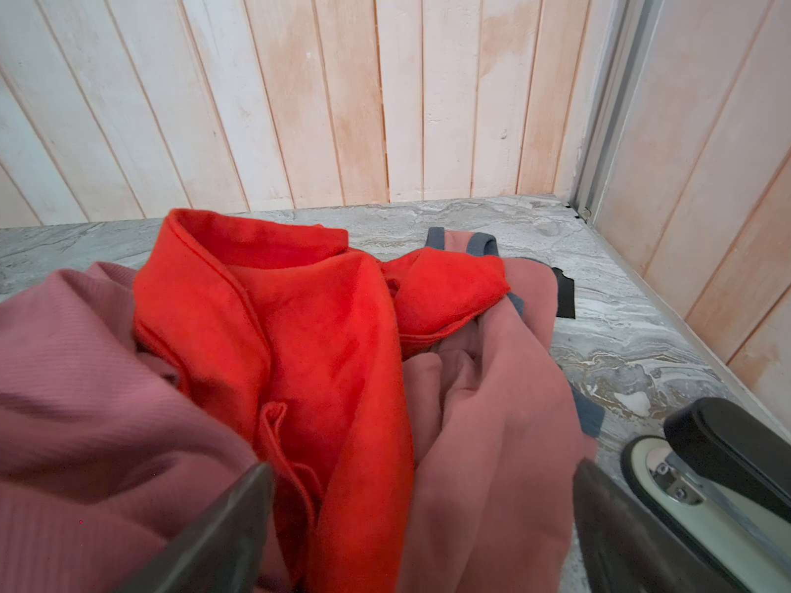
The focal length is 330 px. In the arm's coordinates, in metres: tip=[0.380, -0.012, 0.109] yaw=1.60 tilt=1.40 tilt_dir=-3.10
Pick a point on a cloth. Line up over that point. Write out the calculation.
Cloth: at (284, 322)
Going straight down, the gripper lands at: (422, 540)
Error right in the picture ≈ -0.063 m
Error up in the picture ≈ 0.072 m
Picture right, in the arm's axes = (cos(yaw), sin(yaw)) = (cos(1.60), sin(1.60)) = (-0.029, 1.000)
Picture up, in the arm's axes = (-sin(yaw), cos(yaw)) = (-1.000, -0.029)
Move = error right × picture right + error up × picture up = -0.063 × (-0.029, 1.000) + 0.072 × (-1.000, -0.029) = (-0.070, -0.065) m
New position = tip + move = (0.380, -0.012) + (-0.070, -0.065) = (0.310, -0.077) m
Length of the move = √((-0.070)² + (-0.065)²) = 0.096 m
Already lined up (within 0.02 m)? 0.096 ≥ 0.02, so no
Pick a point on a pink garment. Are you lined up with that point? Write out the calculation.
Pink garment: at (103, 462)
Going straight down, the gripper lands at: (422, 540)
Error right in the picture ≈ -0.090 m
Error up in the picture ≈ 0.005 m
Picture right, in the arm's axes = (cos(yaw), sin(yaw)) = (cos(1.60), sin(1.60)) = (-0.029, 1.000)
Picture up, in the arm's axes = (-sin(yaw), cos(yaw)) = (-1.000, -0.029)
Move = error right × picture right + error up × picture up = -0.090 × (-0.029, 1.000) + 0.005 × (-1.000, -0.029) = (-0.002, -0.090) m
New position = tip + move = (0.380, -0.012) + (-0.002, -0.090) = (0.378, -0.102) m
Length of the move = √((-0.002)² + (-0.090)²) = 0.090 m
Lined up (within 0.02 m)? 0.090 ≥ 0.02, so no
